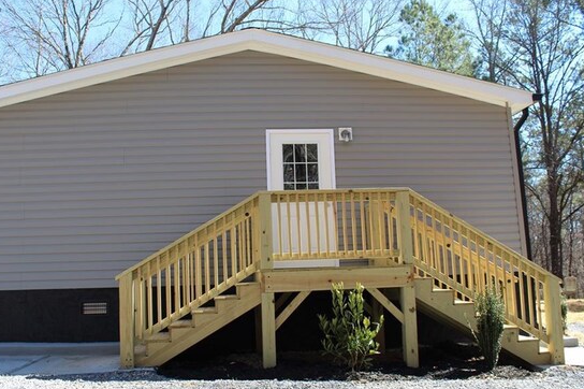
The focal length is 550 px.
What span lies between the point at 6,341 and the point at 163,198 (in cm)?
262

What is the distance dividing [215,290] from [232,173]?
1.92 meters

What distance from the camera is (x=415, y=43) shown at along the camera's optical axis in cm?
1913

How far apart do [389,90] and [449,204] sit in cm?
174

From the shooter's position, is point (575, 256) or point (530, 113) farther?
point (575, 256)

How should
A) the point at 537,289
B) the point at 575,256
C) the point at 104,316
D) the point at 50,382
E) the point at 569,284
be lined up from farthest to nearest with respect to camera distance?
the point at 575,256, the point at 569,284, the point at 104,316, the point at 537,289, the point at 50,382

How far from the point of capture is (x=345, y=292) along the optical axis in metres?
6.45

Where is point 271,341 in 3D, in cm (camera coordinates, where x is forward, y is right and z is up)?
(569, -22, -151)

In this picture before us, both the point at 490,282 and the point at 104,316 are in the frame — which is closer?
the point at 490,282

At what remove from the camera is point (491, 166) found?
763 centimetres

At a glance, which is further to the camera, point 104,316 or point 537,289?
point 104,316

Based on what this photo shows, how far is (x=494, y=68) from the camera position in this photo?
64.2ft

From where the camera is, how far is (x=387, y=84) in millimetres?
7505

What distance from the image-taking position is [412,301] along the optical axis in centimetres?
583

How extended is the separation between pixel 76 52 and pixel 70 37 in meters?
0.70

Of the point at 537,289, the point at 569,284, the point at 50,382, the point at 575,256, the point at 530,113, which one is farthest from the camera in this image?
the point at 575,256

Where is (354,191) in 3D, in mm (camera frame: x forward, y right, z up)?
(5827, 662, 28)

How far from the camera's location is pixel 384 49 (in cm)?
2002

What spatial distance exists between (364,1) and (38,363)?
59.8 feet

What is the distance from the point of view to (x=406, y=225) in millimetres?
5795

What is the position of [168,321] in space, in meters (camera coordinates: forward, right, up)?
(5.63, -1.27, -1.30)

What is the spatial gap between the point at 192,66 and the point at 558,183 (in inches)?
608

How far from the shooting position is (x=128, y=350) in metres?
5.46
